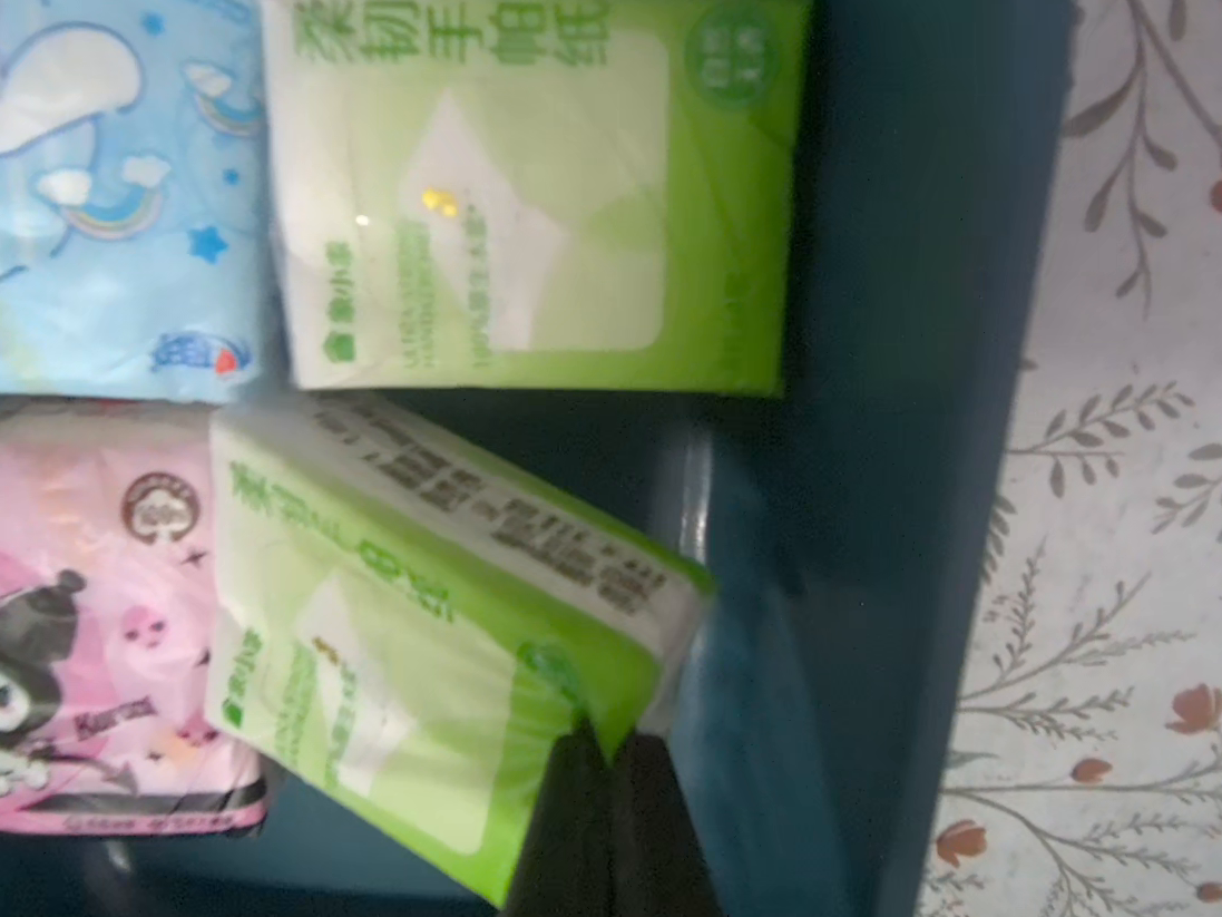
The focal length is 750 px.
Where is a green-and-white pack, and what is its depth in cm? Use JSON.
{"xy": [531, 144], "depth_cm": 9.5}
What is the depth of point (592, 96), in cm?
9.4
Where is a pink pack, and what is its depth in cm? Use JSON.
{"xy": [56, 501], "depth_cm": 11.4}
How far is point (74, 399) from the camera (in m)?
0.114
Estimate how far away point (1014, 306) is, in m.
0.068
